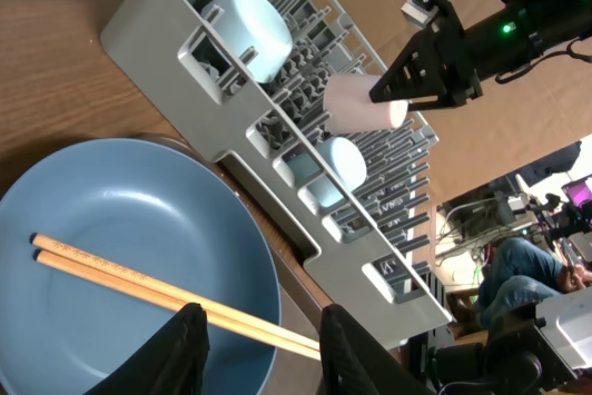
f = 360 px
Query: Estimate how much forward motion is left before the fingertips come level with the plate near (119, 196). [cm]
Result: 17.7 cm
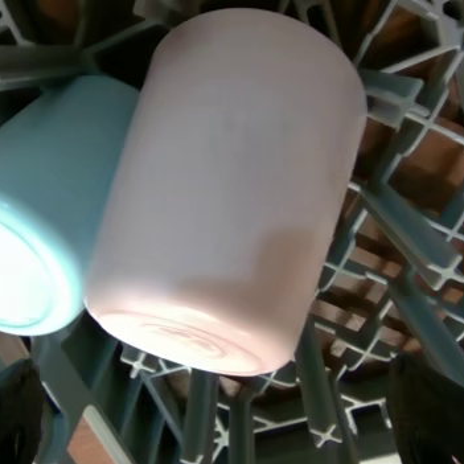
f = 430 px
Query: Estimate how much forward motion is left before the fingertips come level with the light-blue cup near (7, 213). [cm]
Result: 3.5 cm
